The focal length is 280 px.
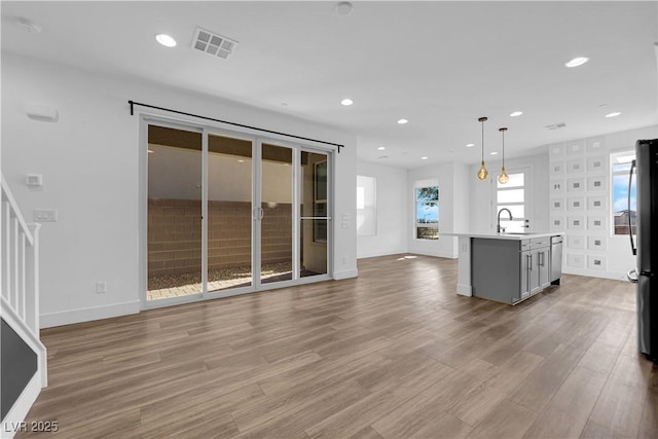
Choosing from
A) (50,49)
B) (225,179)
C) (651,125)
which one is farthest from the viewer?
(651,125)

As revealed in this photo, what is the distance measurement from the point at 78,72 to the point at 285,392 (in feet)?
13.0

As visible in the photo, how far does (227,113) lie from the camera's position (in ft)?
13.4

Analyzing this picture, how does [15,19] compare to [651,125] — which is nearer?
[15,19]

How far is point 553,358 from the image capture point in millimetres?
2324

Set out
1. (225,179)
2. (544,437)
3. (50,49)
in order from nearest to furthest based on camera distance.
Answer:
(544,437)
(50,49)
(225,179)

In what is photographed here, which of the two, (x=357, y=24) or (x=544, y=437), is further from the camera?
(x=357, y=24)

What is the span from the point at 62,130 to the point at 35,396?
8.68ft

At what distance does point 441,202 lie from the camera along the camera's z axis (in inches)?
333

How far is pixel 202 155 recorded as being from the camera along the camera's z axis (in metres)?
4.00

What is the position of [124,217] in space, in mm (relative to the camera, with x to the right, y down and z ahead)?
(-2455, -25, 3389)

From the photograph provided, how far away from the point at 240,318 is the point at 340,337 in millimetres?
1264

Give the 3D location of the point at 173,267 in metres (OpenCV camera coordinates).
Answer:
(-2.10, 0.65, 3.79)

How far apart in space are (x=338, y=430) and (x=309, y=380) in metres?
0.51

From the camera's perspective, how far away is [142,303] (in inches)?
139

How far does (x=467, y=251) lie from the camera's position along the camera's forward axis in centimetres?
425

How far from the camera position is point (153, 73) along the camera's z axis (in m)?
3.22

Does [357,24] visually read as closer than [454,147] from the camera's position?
Yes

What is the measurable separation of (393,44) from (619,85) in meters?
3.08

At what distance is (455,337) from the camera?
272 centimetres

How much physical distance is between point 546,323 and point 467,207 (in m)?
6.02

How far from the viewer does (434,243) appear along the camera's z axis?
866 cm

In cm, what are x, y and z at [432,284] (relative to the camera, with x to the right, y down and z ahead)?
(182, 114, 496)
